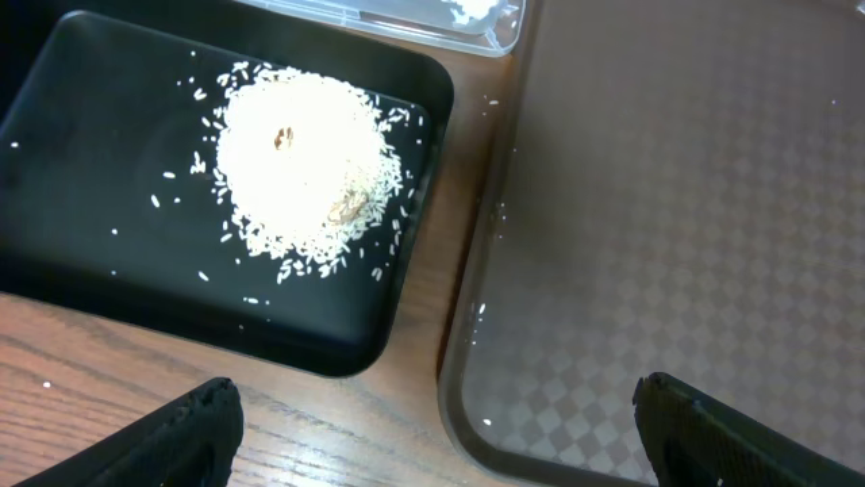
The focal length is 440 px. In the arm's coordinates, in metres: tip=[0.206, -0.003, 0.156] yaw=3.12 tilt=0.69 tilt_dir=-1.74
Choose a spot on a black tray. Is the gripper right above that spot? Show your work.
Black tray: pixel (93, 203)
Going straight down, the gripper lands at: (400, 366)
Gap right in the image ≈ -0.183 m
Gap up in the image ≈ 0.092 m
Image right, in the arm's axes = (cos(yaw), sin(yaw)) = (cos(3.12), sin(3.12)) = (-1.000, 0.022)
Image up, in the arm's axes = (-sin(yaw), cos(yaw)) = (-0.022, -1.000)
Move = gap right * image right + gap up * image up = -0.183 * (-1.000, 0.022) + 0.092 * (-0.022, -1.000) = (0.181, -0.096) m
New position = tip + move = (0.206, -0.003) + (0.181, -0.096) = (0.387, -0.099) m
Distance to move = sqrt(0.181^2 + (-0.096)^2) = 0.205 m
Lined up (within 0.02 m)? 0.205 >= 0.02, so no
